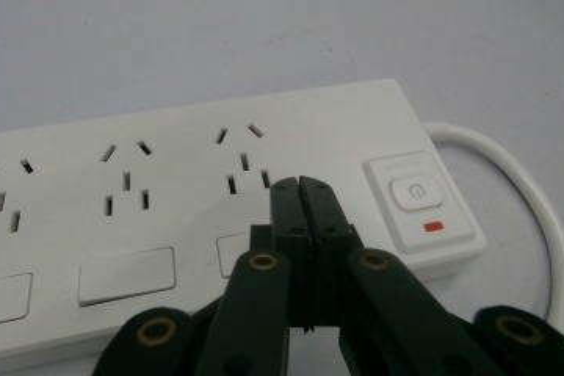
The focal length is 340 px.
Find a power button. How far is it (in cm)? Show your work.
Pixel: (415, 190)
Edge pixels: (395, 197), (440, 188)
Span in the image = √((440 - 395)² + (197 - 188)²) = 46 px
Physical span ≈ 1.8 cm
Distance = focal length · physical span / span in the image = 340 · 1.8 / 46 = 13.3 cm
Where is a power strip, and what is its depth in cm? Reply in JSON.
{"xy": [96, 212], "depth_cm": 11.8}
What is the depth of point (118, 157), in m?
0.130
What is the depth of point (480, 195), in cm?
15.2
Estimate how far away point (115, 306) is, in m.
0.102
